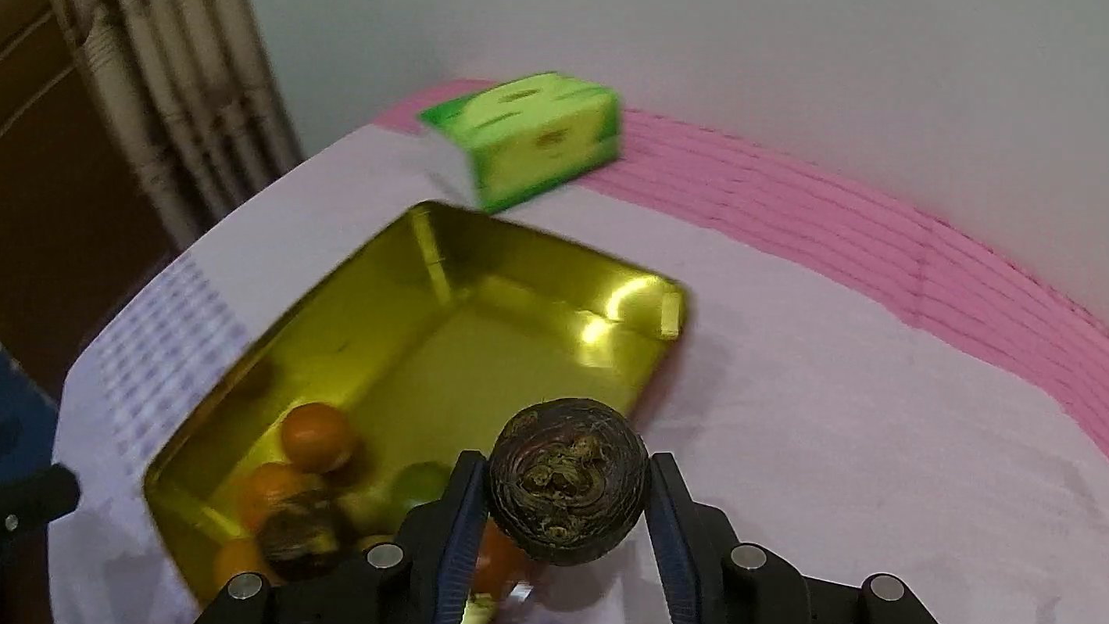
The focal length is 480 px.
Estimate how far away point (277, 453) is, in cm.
22.2
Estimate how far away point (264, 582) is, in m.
0.063
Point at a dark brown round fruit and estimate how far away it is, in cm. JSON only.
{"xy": [568, 468], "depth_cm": 10.5}
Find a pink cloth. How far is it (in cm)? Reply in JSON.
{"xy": [942, 281], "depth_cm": 26.6}
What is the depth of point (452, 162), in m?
0.331
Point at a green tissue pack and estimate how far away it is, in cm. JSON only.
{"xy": [507, 143], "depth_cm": 30.7}
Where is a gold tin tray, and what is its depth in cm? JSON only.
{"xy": [459, 320], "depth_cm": 27.2}
